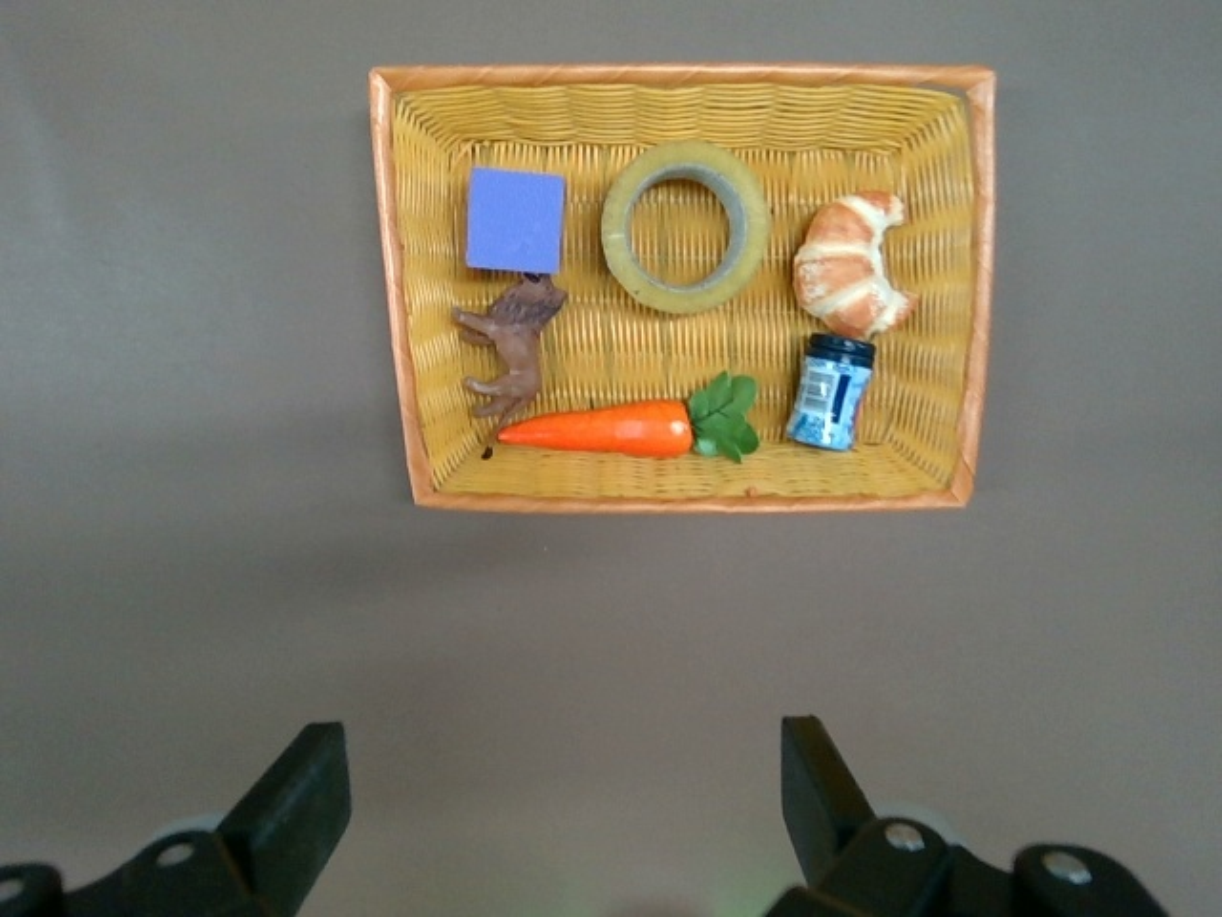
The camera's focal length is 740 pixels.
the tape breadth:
11.2 cm.
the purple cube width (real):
5.9 cm.
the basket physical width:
39.1 cm.
